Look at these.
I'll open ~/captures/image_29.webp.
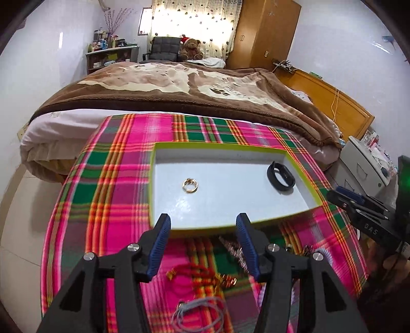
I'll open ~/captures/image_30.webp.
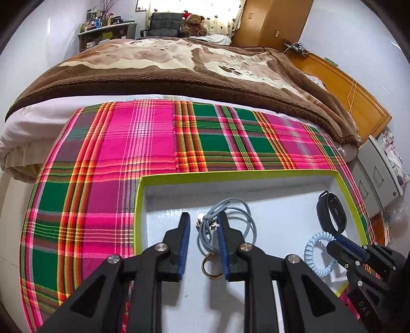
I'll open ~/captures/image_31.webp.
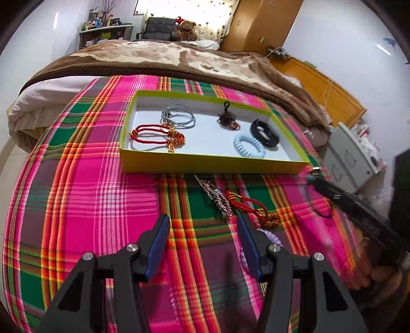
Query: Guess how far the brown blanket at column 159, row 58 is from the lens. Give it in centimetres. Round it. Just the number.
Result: 66
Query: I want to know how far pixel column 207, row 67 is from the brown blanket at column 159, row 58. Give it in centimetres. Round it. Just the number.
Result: 30
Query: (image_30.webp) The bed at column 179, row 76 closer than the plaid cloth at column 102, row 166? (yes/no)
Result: No
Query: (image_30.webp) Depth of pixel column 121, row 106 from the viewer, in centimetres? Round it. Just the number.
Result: 21
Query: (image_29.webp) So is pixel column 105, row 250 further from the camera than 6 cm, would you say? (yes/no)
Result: Yes
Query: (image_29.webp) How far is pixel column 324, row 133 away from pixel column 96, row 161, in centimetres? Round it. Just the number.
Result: 99
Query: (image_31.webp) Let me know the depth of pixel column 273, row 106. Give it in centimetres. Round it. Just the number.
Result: 42
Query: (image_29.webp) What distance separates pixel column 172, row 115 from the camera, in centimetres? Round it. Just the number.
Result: 37
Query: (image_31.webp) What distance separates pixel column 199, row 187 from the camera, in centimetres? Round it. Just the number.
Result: 17
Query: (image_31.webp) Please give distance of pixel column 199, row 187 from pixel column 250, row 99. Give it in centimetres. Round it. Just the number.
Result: 35
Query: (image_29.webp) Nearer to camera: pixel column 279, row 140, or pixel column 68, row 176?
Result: pixel column 68, row 176
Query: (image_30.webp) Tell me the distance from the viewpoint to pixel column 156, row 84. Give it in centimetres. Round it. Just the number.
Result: 31
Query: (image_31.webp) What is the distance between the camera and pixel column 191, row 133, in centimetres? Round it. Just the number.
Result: 22
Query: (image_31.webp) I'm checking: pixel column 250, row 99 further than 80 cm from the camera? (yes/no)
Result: No
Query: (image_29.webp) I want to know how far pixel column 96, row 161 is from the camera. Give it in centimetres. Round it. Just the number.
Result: 23
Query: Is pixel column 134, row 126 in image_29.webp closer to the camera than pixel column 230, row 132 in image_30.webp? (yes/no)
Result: No
